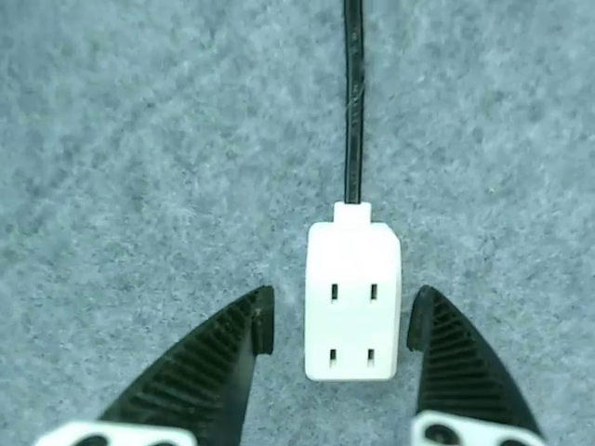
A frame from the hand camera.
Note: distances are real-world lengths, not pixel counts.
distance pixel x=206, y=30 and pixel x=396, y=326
106 millimetres
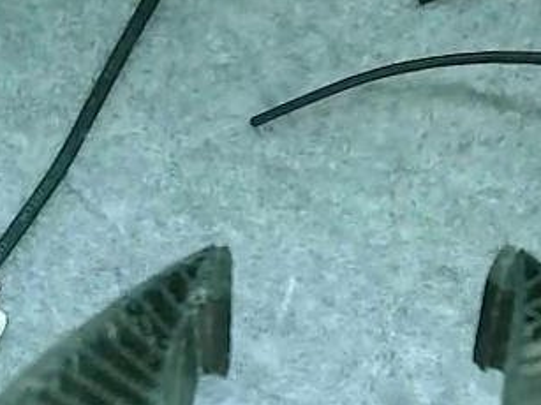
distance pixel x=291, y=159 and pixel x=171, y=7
66 millimetres
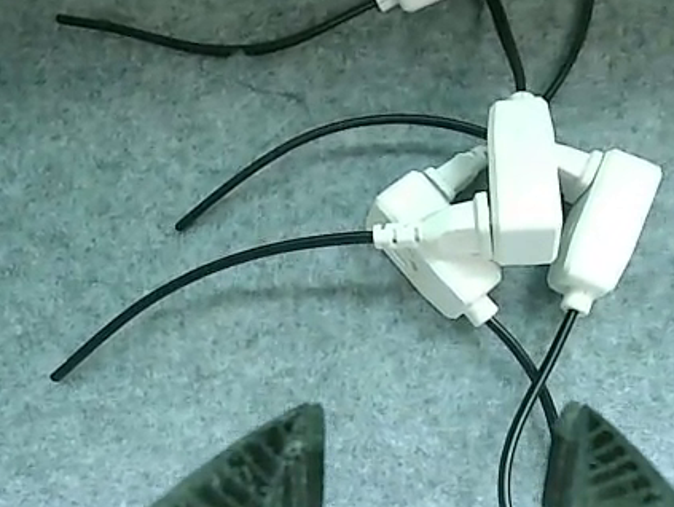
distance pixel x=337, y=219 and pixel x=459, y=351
69 millimetres
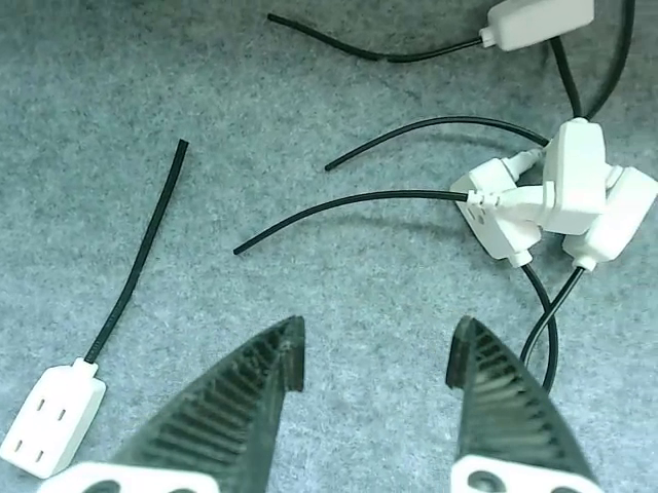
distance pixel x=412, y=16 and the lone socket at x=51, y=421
303 millimetres
